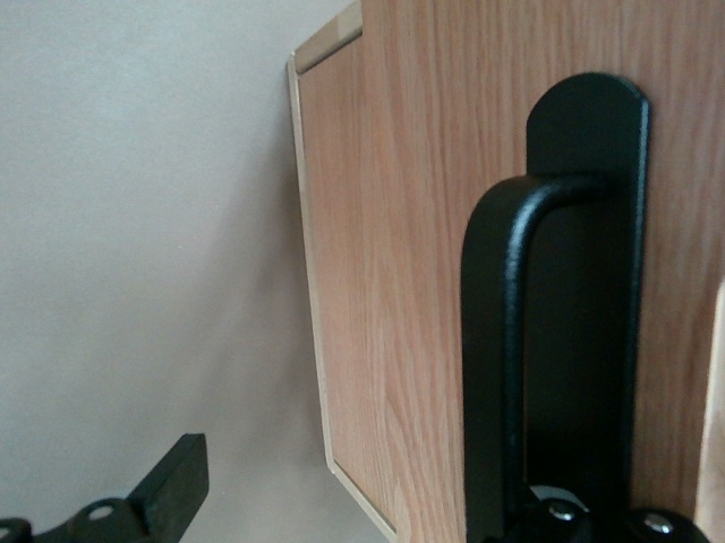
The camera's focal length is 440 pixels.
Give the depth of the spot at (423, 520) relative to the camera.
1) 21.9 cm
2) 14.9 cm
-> 1
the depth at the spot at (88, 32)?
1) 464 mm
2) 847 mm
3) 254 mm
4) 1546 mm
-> 3
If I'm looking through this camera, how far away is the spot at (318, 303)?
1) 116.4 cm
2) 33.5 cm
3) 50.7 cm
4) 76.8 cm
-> 2
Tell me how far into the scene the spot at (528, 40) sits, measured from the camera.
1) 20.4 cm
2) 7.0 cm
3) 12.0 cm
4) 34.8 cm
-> 3
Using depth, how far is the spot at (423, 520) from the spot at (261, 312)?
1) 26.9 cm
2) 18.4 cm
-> 2
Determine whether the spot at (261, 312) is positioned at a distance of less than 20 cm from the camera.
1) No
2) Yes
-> 1
